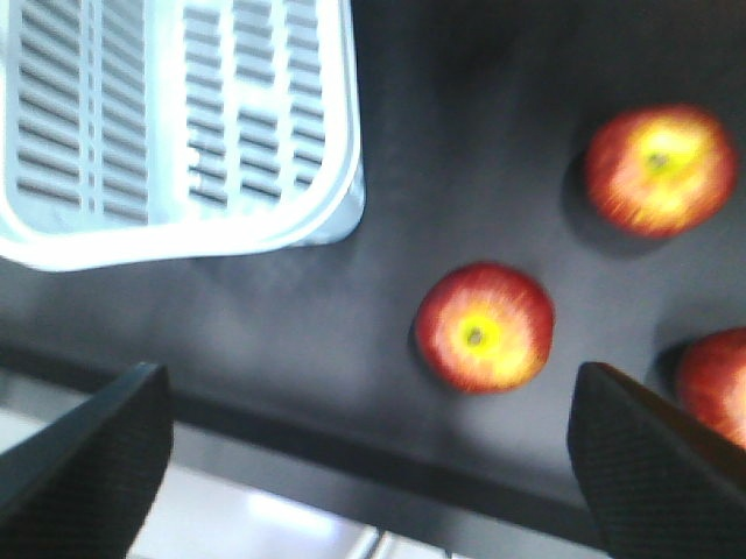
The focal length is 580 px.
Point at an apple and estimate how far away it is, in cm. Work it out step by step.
Location: (485, 319)
Edges: (414, 327), (553, 327)
Span in pixels = 553 - 414 = 139 px
Physical span ≈ 7.7 cm
Distance = focal length * physical span / span in pixels = 580 * 7.7 / 139 = 32.1 cm
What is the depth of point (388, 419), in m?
0.378
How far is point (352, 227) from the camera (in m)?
0.393
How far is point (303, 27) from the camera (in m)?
0.431
